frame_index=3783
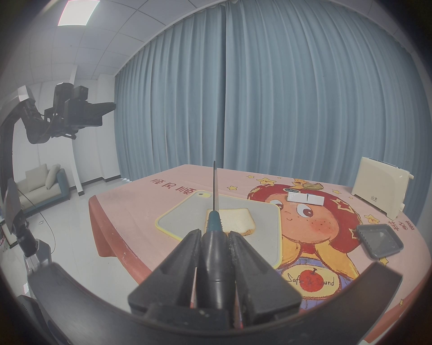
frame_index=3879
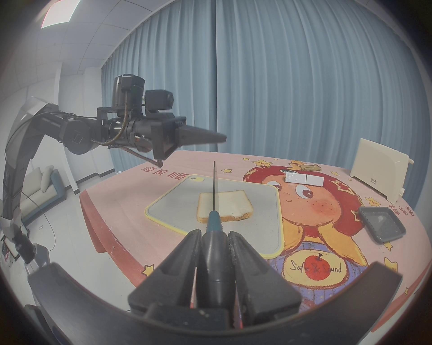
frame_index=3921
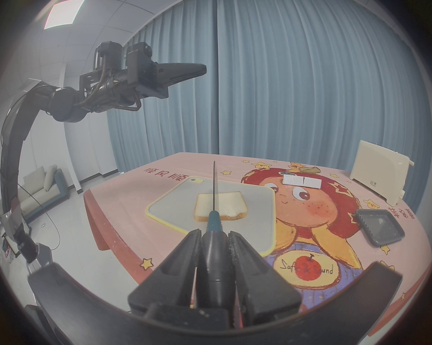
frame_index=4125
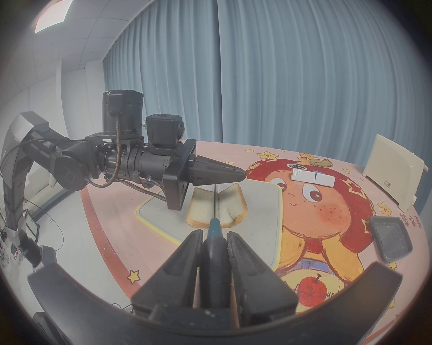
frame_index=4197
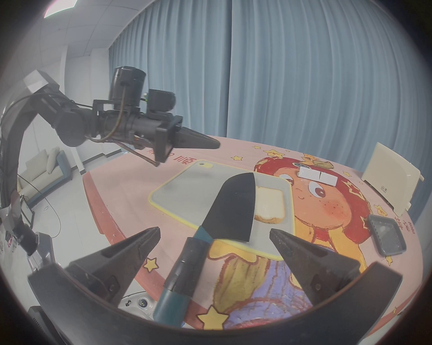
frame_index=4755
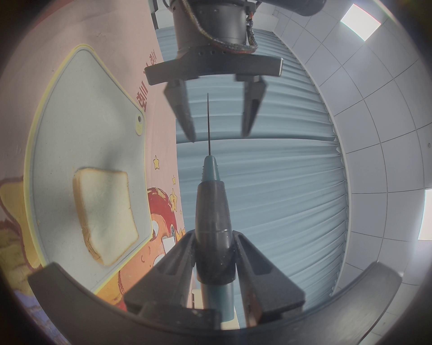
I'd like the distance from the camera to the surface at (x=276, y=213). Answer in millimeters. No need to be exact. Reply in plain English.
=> The photo places the surface at (x=276, y=213) at a depth of 1038 mm.
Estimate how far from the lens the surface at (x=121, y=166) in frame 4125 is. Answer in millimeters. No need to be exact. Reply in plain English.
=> Along the camera's viewing axis, the surface at (x=121, y=166) in frame 4125 is 124 mm out.
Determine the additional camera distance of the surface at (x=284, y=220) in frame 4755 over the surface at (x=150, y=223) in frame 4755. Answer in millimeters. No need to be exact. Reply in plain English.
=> The extra depth of the surface at (x=284, y=220) in frame 4755 over the surface at (x=150, y=223) in frame 4755 is 827 mm.
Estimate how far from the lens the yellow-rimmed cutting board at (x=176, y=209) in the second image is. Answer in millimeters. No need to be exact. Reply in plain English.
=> From where the picture was taken, the yellow-rimmed cutting board at (x=176, y=209) in the second image is about 218 mm away.
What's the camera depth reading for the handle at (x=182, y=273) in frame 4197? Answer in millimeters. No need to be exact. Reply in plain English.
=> The handle at (x=182, y=273) in frame 4197 sits 90 mm from the camera.
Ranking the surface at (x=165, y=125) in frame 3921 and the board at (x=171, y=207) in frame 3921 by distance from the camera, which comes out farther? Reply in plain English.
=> Depth comparison of the surface at (x=165, y=125) in frame 3921 and the board at (x=171, y=207) in frame 3921: the farther is the surface at (x=165, y=125) in frame 3921.
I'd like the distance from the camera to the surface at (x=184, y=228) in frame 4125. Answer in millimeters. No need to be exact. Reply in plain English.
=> In camera coordinates, the surface at (x=184, y=228) in frame 4125 has a depth of 168 mm.
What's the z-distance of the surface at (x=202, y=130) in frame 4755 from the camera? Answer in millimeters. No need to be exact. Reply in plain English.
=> From where the picture was taken, the surface at (x=202, y=130) in frame 4755 is about 1010 mm away.
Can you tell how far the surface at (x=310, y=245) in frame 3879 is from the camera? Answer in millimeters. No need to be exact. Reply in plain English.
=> The surface at (x=310, y=245) in frame 3879 has a depth from the camera of 126 mm.
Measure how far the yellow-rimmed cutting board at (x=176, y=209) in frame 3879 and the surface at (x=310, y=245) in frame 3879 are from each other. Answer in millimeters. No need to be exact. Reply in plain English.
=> Between the yellow-rimmed cutting board at (x=176, y=209) in frame 3879 and the surface at (x=310, y=245) in frame 3879, the distance is 242 mm.
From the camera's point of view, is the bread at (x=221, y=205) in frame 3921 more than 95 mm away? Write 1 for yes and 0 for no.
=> 1
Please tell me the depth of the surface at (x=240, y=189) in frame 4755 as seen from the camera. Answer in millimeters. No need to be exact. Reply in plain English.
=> The z-distance from the camera to the surface at (x=240, y=189) in frame 4755 is 1036 mm.
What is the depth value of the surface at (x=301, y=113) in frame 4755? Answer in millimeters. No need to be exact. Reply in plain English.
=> The estimated depth of the surface at (x=301, y=113) in frame 4755 from the camera is 1195 mm.
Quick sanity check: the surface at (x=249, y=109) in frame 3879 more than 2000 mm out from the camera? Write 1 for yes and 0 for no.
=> 0
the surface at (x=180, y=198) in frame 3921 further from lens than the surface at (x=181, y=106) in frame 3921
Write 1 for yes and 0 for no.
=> 0
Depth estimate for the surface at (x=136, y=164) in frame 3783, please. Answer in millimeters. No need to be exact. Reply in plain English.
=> Measured from the camera, the surface at (x=136, y=164) in frame 3783 is 2010 mm away.
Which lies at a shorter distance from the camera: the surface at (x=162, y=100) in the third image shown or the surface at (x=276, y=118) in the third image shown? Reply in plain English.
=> Weighing the surface at (x=162, y=100) in the third image shown against the surface at (x=276, y=118) in the third image shown for camera distance, the nearer is the surface at (x=276, y=118) in the third image shown.
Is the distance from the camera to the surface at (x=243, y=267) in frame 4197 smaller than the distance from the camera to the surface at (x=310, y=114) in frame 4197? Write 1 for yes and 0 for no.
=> 1
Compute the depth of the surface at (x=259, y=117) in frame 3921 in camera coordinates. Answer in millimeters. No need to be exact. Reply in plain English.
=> In camera coordinates, the surface at (x=259, y=117) in frame 3921 has a depth of 925 mm.
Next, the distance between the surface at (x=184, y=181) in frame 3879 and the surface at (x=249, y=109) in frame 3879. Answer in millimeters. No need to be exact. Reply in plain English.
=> The surface at (x=184, y=181) in frame 3879 and the surface at (x=249, y=109) in frame 3879 are 902 mm apart.
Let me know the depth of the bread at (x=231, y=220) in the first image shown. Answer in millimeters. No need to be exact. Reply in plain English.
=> The bread at (x=231, y=220) in the first image shown sits 231 mm from the camera.
